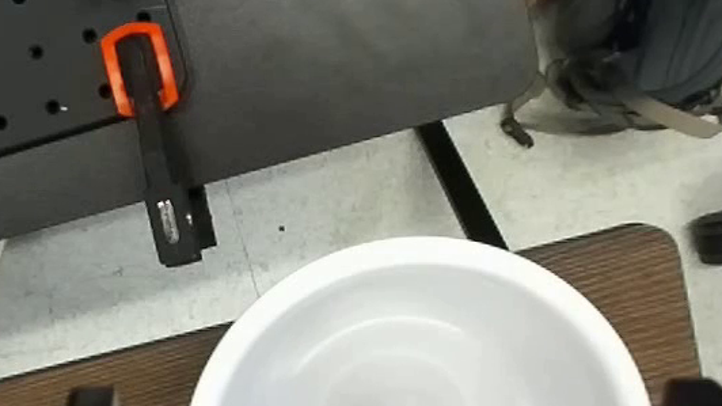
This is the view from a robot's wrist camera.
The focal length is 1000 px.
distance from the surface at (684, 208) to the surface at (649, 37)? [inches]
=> 12 inches
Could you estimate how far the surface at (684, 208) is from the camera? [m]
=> 1.25 metres
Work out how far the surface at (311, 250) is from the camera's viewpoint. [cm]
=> 124 centimetres
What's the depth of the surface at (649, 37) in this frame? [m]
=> 1.00 metres
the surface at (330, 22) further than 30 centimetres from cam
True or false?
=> true
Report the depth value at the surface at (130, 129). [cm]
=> 48 centimetres
